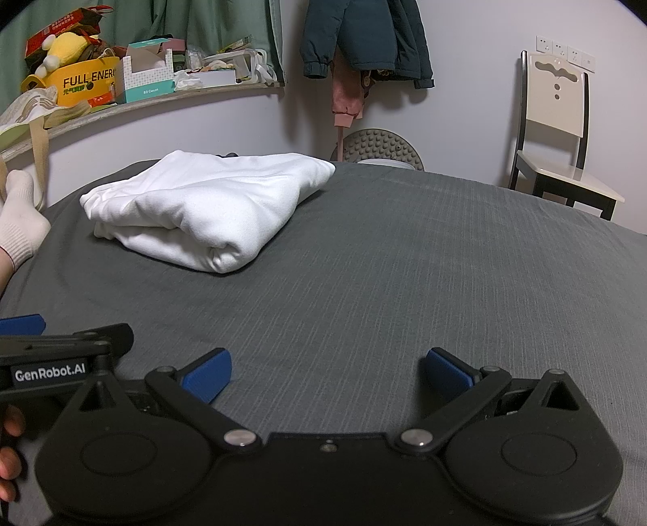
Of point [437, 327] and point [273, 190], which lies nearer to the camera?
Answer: Point [437, 327].
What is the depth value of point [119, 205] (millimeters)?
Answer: 244 millimeters.
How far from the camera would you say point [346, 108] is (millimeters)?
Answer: 1109 millimeters.
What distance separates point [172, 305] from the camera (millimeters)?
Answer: 209 millimeters.
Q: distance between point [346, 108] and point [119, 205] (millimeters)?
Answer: 1117 millimeters.
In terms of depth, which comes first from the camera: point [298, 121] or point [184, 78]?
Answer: Point [184, 78].
